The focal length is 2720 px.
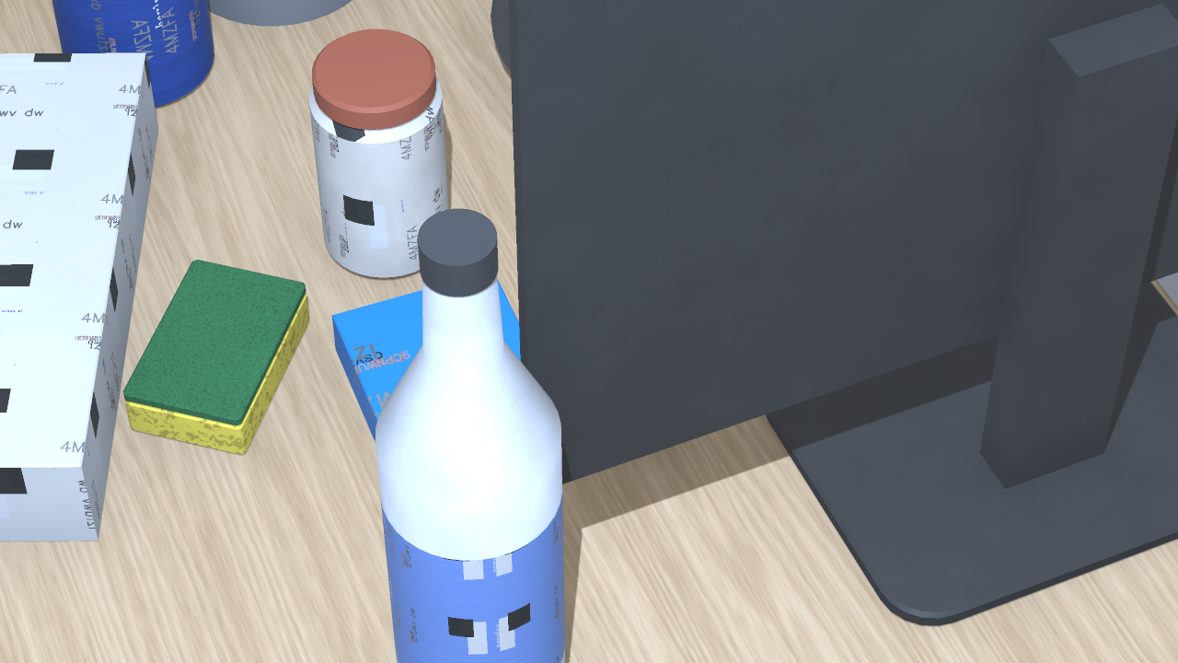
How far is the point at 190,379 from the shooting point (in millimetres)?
1333

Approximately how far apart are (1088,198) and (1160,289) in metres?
0.256

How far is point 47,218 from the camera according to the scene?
1.367 metres

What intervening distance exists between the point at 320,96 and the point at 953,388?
13.61 inches

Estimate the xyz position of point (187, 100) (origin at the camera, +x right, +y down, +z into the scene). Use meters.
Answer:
(-0.223, -0.128, 1.508)

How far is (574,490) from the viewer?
1324 mm

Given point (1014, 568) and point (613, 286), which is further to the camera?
point (1014, 568)

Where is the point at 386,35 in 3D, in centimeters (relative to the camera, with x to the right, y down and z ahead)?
(-10.2, -14.8, 136.1)

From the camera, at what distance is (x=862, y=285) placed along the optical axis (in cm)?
119.4

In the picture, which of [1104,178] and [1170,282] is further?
[1170,282]

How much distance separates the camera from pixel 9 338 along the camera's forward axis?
1.313 meters

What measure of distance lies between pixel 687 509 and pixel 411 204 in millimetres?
213

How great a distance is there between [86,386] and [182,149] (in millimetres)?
228

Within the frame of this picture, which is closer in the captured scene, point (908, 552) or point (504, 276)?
point (908, 552)

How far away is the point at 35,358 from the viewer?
51.37 inches

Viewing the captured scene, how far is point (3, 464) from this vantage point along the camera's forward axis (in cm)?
126.1

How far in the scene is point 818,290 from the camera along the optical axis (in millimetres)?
1183
